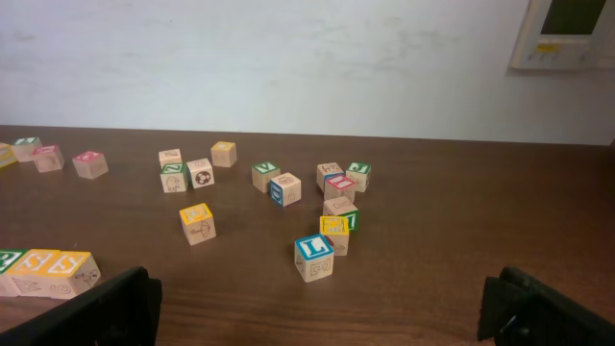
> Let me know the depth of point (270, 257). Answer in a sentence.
Point (270, 257) has a depth from the camera of 0.338 metres.
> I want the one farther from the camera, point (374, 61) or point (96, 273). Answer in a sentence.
Of the pair point (374, 61) and point (96, 273), the one farther out is point (374, 61).
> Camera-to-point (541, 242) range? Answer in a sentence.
The picture puts point (541, 242) at a depth of 0.361 metres.
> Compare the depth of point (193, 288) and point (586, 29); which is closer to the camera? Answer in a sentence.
Comparing point (193, 288) with point (586, 29), the nearer to the camera is point (193, 288).
